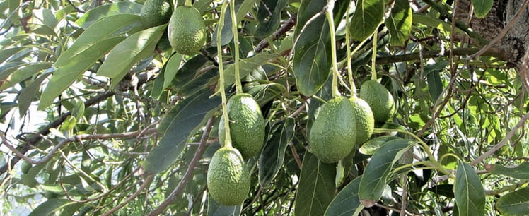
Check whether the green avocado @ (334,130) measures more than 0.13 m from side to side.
No
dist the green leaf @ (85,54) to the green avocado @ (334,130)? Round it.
~0.4 m
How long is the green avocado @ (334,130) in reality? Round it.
~0.1 m
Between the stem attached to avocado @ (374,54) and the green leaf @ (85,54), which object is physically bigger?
The green leaf
